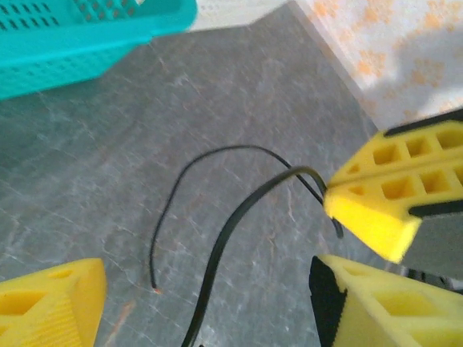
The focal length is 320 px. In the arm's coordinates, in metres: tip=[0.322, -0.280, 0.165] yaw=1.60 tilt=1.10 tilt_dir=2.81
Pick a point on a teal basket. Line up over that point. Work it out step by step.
Teal basket: pixel (45, 52)
Going straight down, the gripper lands at: (76, 309)
Gap right in the image ≈ -0.061 m
Gap up in the image ≈ 0.098 m
Image right, in the arm's axes = (cos(yaw), sin(yaw)) = (cos(1.60), sin(1.60)) = (-0.029, 1.000)
Image up, in the arm's axes = (-sin(yaw), cos(yaw)) = (-1.000, -0.029)
Move = gap right × image right + gap up × image up = -0.061 × (-0.029, 1.000) + 0.098 × (-1.000, -0.029) = (-0.096, -0.064) m
Goal = tip + move = (0.322, -0.280) + (-0.096, -0.064) = (0.226, -0.344) m
Length of the move = √((-0.096)² + (-0.064)²) = 0.115 m
Lined up before moving (within 0.02 m)? 0.115 ≥ 0.02, so no
